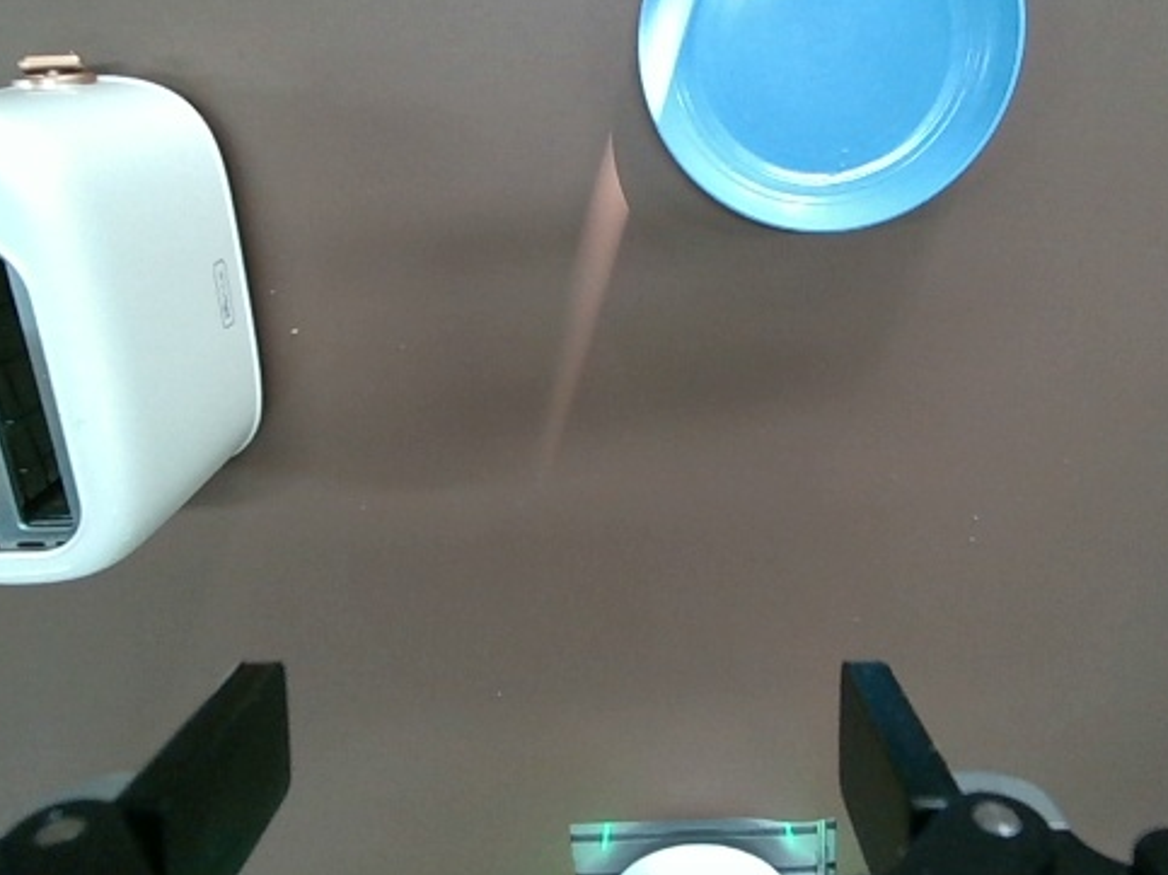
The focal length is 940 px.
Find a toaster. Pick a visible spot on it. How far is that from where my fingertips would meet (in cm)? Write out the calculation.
Where the fingertips would meet: pixel (569, 681), depth ≈ 16.4 cm
Toaster: pixel (51, 209), depth ≈ 38.6 cm
Ahead = object depth - fingertip depth = 38.6 - 16.4 = 22.2 cm
Right of the fingertips ≈ -22.9 cm
Down from the fingertips ≈ -11.1 cm
Straight-line distance = sqrt(ahead^2 + right^2 + down^2) = sqrt(22.2^2 + (-22.9)^2 + (-11.1)^2) = 33.8 cm
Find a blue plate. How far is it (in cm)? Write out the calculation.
Location: (837, 13)
Opposite edges: (639, 32), (1024, 32)
Apparent size = 1024 - 639 = 385 px
Real size ≈ 19.6 cm
Depth = focal length * real size / apparent size = 940 * 19.6 / 385 = 47.9 cm
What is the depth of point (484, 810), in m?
0.684
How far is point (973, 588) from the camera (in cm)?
61.2
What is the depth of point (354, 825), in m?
0.692
